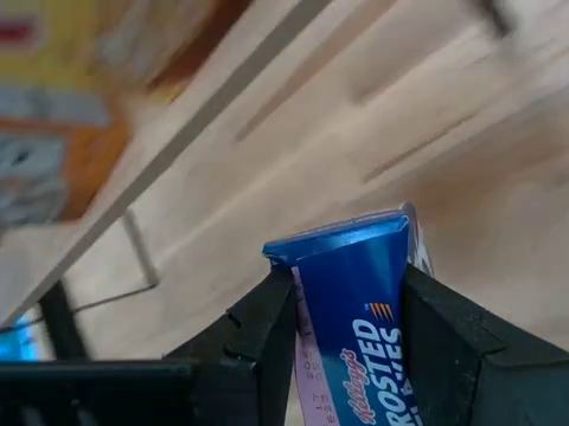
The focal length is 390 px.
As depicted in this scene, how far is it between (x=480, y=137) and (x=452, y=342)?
0.190 meters

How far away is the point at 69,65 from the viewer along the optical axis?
12.4cm

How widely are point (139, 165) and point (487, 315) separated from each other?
152mm

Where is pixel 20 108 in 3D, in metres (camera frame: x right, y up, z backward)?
(-0.087, 0.035, -0.133)

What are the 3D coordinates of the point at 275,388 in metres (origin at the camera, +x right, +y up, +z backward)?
(-0.002, -0.033, -0.072)

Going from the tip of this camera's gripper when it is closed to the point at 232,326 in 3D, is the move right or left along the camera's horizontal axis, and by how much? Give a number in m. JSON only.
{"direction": "left", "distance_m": 0.027}

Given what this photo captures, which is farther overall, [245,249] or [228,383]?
[245,249]

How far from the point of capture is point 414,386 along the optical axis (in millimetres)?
84

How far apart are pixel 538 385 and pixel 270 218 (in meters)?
0.288

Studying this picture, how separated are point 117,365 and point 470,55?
246 millimetres

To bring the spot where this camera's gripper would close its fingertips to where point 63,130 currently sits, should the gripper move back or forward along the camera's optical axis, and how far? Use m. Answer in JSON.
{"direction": "forward", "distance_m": 0.043}

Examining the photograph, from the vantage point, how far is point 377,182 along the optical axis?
264 mm

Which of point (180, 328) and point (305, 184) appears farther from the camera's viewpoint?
point (180, 328)

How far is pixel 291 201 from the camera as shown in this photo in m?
0.313

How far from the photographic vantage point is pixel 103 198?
7.77 inches

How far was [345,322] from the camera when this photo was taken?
0.303ft

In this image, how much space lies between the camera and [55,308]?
23.28 inches

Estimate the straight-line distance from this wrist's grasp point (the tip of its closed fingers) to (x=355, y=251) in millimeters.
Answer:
19

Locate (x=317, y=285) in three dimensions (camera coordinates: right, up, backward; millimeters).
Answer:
(8, -18, -95)

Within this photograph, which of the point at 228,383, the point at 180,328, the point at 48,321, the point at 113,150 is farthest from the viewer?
the point at 48,321

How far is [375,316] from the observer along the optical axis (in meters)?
0.089

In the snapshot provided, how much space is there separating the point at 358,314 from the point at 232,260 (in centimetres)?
28.0

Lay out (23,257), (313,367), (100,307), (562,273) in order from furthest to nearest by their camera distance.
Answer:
(100,307)
(23,257)
(562,273)
(313,367)

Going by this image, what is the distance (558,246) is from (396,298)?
168 mm

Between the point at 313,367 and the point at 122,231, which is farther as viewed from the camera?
the point at 122,231

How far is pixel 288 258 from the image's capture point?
0.331ft

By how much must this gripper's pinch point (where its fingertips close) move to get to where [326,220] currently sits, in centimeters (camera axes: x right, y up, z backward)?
(1.4, 1.3, -18.5)
